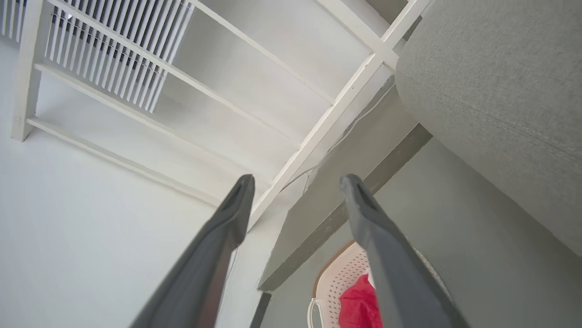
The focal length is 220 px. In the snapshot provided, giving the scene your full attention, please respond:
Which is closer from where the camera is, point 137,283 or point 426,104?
point 426,104

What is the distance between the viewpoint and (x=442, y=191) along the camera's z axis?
53.3 centimetres

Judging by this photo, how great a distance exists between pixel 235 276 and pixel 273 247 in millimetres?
199

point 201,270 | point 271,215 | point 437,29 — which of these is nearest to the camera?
point 201,270

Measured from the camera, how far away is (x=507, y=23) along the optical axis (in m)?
0.202

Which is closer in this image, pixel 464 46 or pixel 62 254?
pixel 464 46

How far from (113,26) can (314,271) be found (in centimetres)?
97.6

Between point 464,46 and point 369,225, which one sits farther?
point 464,46

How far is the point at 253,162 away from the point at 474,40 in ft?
2.941

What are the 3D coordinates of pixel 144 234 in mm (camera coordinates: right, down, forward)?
(-528, 260, 783)

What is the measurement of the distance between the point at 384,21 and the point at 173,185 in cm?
100.2

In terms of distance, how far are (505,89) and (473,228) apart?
14.13 inches

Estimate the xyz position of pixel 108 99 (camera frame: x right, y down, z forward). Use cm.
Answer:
(-56.9, -19.8, 67.2)

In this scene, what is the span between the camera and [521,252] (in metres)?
0.354

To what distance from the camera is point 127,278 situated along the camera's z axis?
2.426 feet

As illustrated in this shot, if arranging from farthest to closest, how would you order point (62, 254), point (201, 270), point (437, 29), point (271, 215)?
point (271, 215), point (62, 254), point (437, 29), point (201, 270)

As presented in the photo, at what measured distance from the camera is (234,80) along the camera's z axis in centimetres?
88.4

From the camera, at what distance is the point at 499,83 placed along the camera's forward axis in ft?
0.650

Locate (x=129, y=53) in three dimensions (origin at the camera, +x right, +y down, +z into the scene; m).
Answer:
(-0.470, -0.317, 0.627)

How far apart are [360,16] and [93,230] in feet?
3.933

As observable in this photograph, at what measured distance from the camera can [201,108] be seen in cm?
92.4

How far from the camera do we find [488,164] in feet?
0.787

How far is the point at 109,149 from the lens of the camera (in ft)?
2.531
